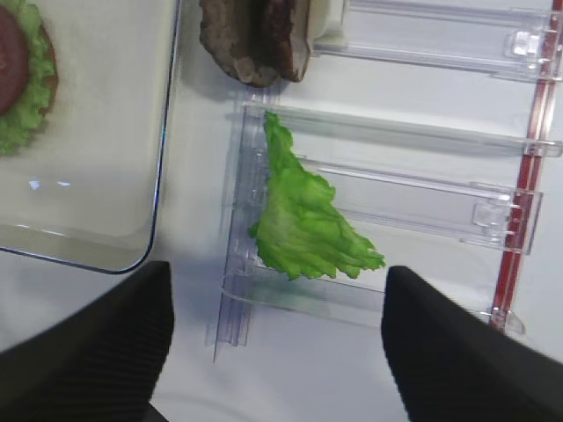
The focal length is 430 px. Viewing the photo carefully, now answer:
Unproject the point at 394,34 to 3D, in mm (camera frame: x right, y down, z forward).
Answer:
(68, -100, 266)

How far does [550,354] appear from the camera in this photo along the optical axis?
0.269 meters

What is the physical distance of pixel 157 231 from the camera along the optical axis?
285mm

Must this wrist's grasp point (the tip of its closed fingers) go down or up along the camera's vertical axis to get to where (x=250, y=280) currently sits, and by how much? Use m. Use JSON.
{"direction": "down", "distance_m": 0.032}

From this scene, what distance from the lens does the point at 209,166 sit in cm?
29.4

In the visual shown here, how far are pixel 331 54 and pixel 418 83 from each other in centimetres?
5.7

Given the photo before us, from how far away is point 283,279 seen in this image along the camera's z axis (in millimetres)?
292

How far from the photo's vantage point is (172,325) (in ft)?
0.403

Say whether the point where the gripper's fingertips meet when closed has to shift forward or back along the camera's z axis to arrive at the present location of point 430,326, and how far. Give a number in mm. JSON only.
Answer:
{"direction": "back", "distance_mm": 31}

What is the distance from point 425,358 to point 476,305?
0.666 feet

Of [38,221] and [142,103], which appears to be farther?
[38,221]

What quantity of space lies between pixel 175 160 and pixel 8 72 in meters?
0.116

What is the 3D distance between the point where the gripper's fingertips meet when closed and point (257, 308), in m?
0.183

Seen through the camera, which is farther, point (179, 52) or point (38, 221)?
point (38, 221)

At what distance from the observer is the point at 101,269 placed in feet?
0.966

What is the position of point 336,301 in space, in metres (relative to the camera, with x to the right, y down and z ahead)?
(0.035, 0.070, 0.288)

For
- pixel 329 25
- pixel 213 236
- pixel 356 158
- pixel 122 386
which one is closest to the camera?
pixel 122 386

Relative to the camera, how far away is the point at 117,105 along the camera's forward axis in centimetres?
29.8

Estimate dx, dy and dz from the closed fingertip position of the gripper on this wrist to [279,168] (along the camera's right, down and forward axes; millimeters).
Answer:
(-2, -39, 83)

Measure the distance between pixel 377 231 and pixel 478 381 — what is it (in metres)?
0.210

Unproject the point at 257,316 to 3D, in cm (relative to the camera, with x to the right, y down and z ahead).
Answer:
(-1.8, 8.2, 29.8)

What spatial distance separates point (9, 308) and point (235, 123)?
22.6 centimetres

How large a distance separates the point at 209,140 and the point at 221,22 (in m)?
0.105

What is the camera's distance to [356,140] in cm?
27.5

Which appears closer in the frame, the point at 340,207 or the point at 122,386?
the point at 122,386

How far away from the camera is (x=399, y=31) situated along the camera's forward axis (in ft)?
0.870

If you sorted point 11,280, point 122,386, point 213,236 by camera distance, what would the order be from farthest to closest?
point 11,280
point 213,236
point 122,386
